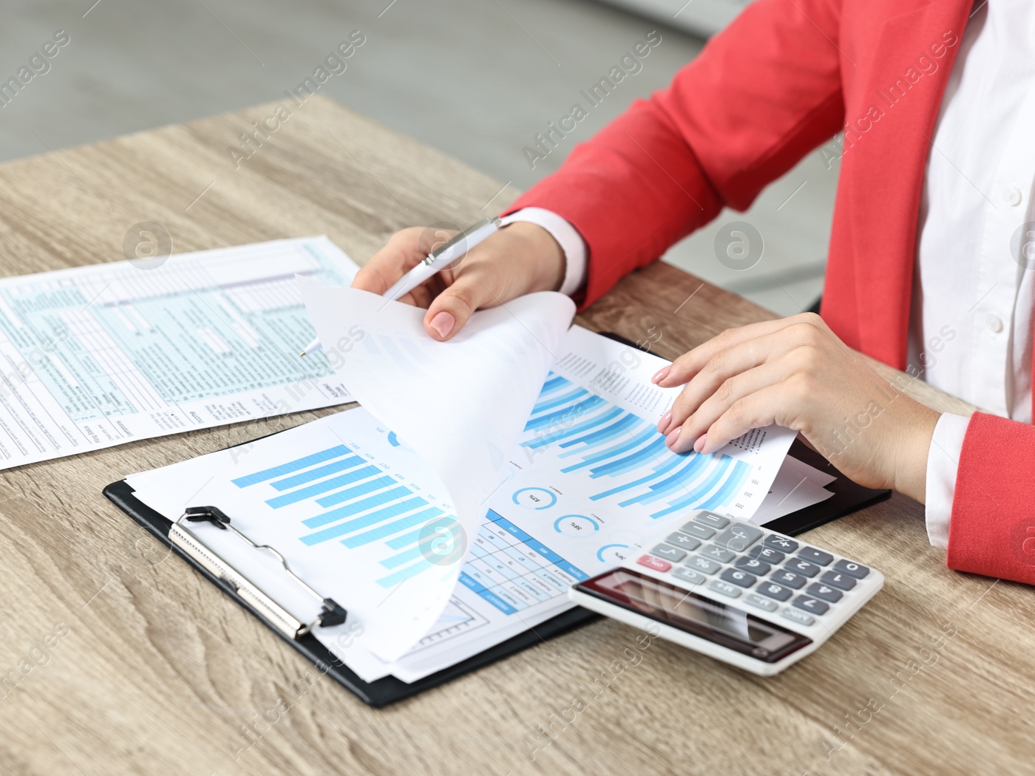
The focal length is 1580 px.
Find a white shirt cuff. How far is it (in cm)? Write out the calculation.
Pixel: (943, 477)
Opposite edges: (934, 546), (951, 414)
Apparent size = sqrt((951 - 934)^2 + (546 - 414)^2) = 133 px
True size: about 6.7 cm
Distance = focal length * true size / apparent size = 1580 * 6.7 / 133 = 79.6 cm
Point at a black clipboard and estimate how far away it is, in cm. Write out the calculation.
Pixel: (494, 652)
Opposite edges: (210, 582), (890, 493)
Apparent size = sqrt((890 - 210)^2 + (582 - 493)^2) = 686 px
True size: about 30.8 cm
Distance = focal length * true size / apparent size = 1580 * 30.8 / 686 = 70.9 cm
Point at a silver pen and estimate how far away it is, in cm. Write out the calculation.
Pixel: (435, 264)
Opposite edges: (301, 354), (500, 216)
Apparent size = sqrt((500 - 301)^2 + (354 - 216)^2) = 242 px
True size: about 13.7 cm
Distance = focal length * true size / apparent size = 1580 * 13.7 / 242 = 89.4 cm
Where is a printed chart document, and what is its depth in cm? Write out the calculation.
Pixel: (459, 478)
Opposite edges: (137, 497), (786, 431)
Apparent size = sqrt((786 - 137)^2 + (497 - 431)^2) = 652 px
True size: about 32.0 cm
Distance = focal length * true size / apparent size = 1580 * 32.0 / 652 = 77.5 cm
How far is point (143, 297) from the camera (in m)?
0.940
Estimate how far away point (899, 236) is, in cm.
99.8
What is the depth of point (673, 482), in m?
0.814
